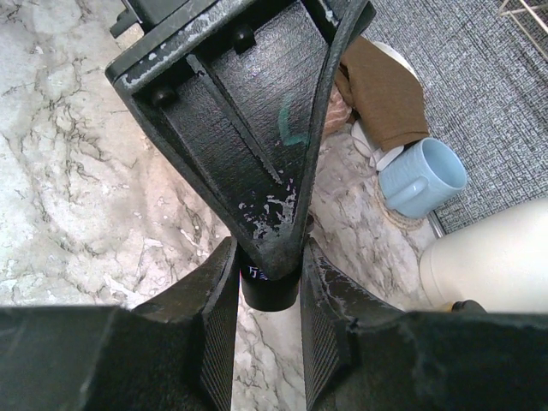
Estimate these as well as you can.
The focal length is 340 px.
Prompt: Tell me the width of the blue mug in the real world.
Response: Just about 90 mm.

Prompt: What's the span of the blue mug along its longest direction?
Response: Looks like 133 mm.

